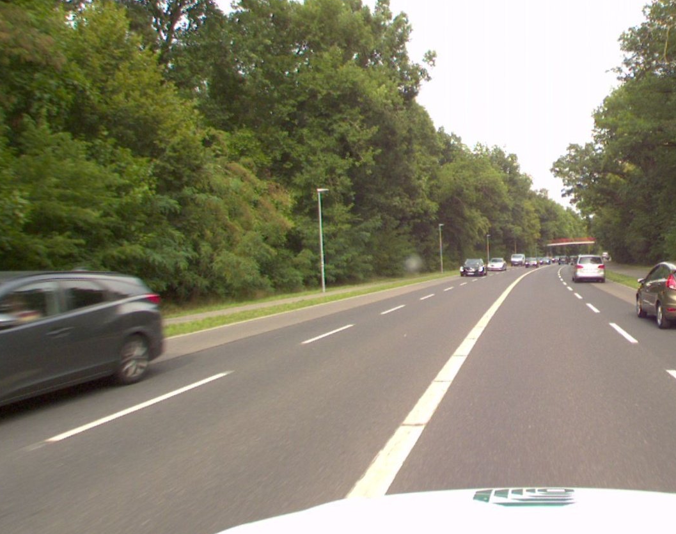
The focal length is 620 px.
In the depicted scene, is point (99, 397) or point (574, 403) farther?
point (99, 397)

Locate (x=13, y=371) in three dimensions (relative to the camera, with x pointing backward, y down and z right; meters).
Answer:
(-7.12, 0.98, -2.94)

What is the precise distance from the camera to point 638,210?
68839 millimetres

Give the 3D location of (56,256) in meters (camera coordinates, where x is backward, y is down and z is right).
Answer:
(-19.99, -0.33, -7.29)

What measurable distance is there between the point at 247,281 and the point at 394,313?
1085 cm

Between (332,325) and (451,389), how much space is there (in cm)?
786

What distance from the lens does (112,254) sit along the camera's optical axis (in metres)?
21.2

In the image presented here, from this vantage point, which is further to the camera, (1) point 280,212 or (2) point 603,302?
(1) point 280,212

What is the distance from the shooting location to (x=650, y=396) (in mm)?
6026

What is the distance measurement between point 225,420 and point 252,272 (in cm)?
2116

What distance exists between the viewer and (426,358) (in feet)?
31.0

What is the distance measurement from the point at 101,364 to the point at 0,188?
34.8 ft

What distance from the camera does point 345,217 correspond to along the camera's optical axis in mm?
41014

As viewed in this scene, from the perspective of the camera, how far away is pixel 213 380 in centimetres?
876

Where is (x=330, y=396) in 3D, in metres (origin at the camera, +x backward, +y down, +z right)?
(-7.13, 1.40, -0.01)

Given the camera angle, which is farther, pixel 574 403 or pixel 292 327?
pixel 292 327

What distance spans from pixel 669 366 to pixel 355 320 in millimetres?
8969

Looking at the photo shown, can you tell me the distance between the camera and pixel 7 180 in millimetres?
17187

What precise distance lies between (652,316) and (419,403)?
372 inches

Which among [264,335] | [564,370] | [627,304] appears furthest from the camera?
[627,304]

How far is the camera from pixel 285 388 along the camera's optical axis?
781cm

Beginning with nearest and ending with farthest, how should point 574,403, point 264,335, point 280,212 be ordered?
point 574,403 < point 264,335 < point 280,212

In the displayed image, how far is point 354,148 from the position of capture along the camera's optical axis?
47002 mm
